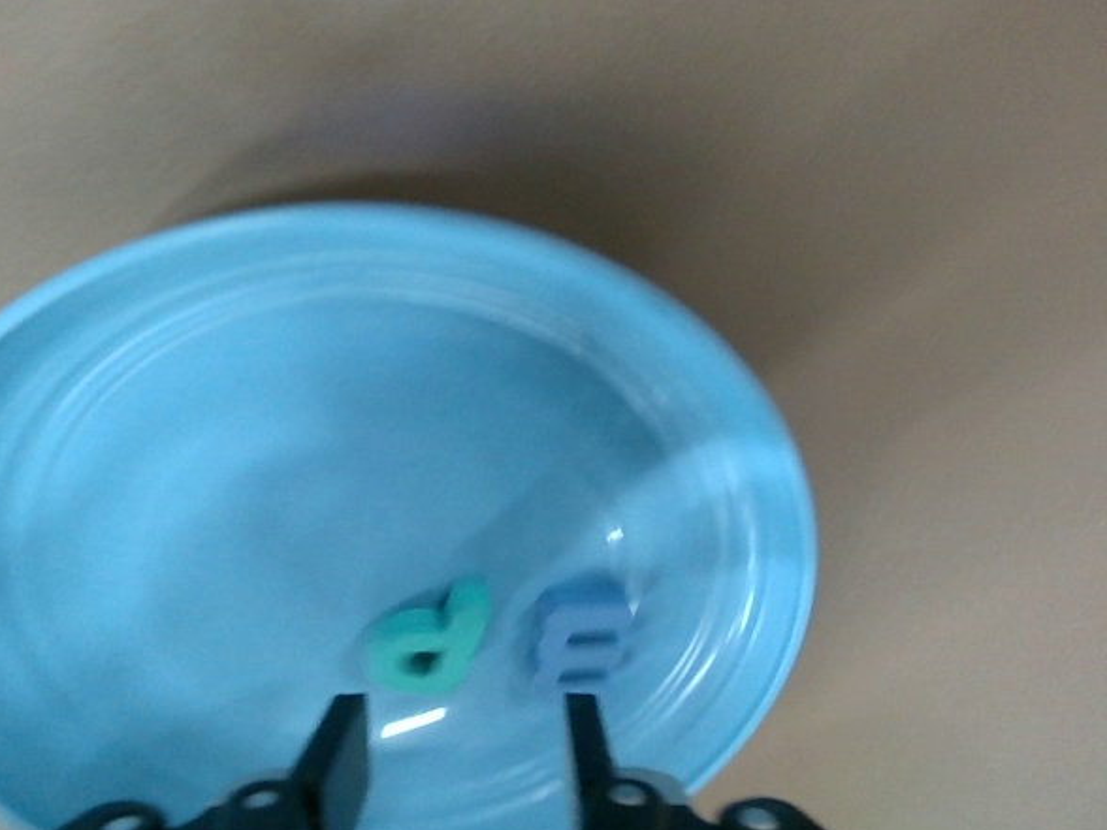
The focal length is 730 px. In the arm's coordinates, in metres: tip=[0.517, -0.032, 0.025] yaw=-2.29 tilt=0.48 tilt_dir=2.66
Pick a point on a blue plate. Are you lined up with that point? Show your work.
Blue plate: pixel (234, 441)
Spot straight below the gripper: (457, 653)
Gap right in the picture ≈ -0.042 m
Gap up in the picture ≈ 0.064 m
Picture right, in the arm's axes = (cos(yaw), sin(yaw)) = (cos(-2.29), sin(-2.29)) = (-0.659, -0.752)
Picture up, in the arm's axes = (-sin(yaw), cos(yaw)) = (0.752, -0.659)
Move = gap right × picture right + gap up × picture up = -0.042 × (-0.659, -0.752) + 0.064 × (0.752, -0.659) = (0.076, -0.011) m
Goal = tip + move = (0.517, -0.032) + (0.076, -0.011) = (0.593, -0.043) m
Distance to move = √(0.076² + (-0.011)²) = 0.077 m
Lined up (within 0.02 m)? 0.077 ≥ 0.02, so no
